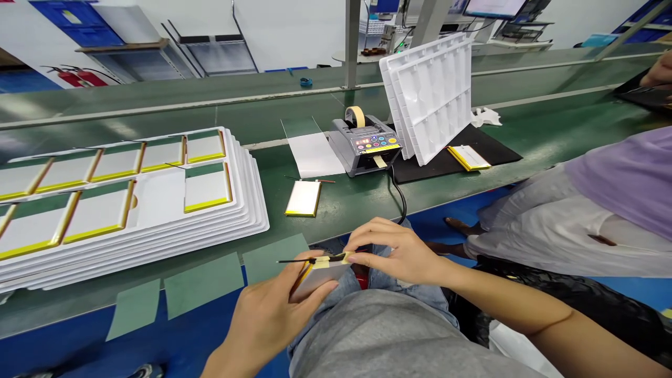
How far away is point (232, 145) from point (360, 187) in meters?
0.327

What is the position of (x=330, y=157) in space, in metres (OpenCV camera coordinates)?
(-0.038, -0.119, 0.485)

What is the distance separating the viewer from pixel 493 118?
0.649 metres

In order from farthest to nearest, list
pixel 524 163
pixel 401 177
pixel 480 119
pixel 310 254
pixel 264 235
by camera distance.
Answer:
pixel 480 119
pixel 524 163
pixel 401 177
pixel 264 235
pixel 310 254

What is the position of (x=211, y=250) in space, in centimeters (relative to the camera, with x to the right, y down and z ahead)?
(-26.8, 16.6, 33.2)

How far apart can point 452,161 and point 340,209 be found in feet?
1.246

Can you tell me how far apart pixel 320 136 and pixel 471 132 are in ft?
1.738

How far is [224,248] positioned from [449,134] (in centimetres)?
73.3

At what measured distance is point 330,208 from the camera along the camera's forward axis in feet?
1.277

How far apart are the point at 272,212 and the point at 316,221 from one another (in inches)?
4.21

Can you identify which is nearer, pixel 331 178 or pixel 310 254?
pixel 310 254

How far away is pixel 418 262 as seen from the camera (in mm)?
176

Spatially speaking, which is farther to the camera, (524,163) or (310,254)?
(524,163)

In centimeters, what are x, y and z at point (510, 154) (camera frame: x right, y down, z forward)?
(53.2, -14.2, 52.2)

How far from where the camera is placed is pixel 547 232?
14.08 inches

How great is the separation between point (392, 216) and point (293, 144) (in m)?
0.412

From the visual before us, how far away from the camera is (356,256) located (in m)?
0.196

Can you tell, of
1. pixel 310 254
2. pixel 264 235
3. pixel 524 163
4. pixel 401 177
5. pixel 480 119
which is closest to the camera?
pixel 310 254

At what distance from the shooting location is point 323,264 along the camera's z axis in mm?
175

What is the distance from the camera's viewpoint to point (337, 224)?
0.366 m

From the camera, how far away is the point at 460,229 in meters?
1.106

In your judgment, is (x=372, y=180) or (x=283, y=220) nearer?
(x=283, y=220)

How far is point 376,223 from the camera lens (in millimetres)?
221
